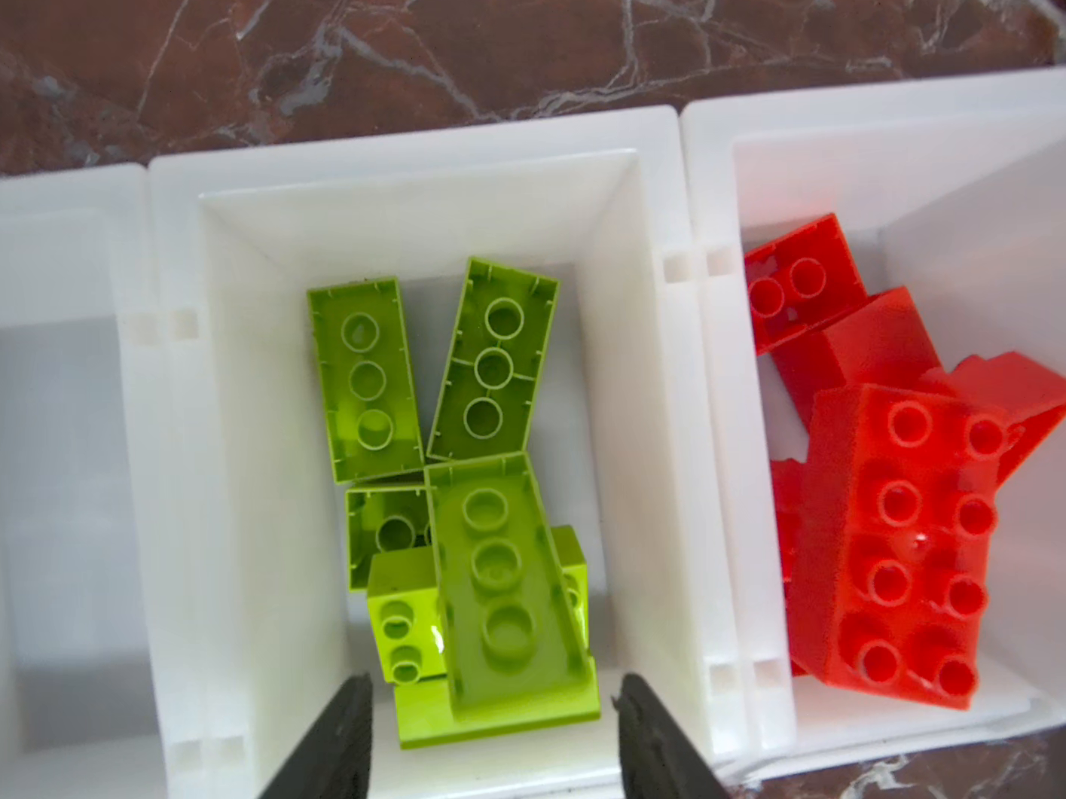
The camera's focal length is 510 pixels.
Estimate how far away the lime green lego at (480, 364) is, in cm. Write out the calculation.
Real size ≈ 3.2 cm
Edge pixels: (448, 358), (539, 377)
Apparent size = √((539 − 448)² + (377 − 358)²) = 93 px
Depth = focal length × real size ÷ apparent size = 510 × 3.2 ÷ 93 = 17.5 cm
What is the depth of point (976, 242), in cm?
16.1
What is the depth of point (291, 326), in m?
0.159
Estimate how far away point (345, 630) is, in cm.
18.5
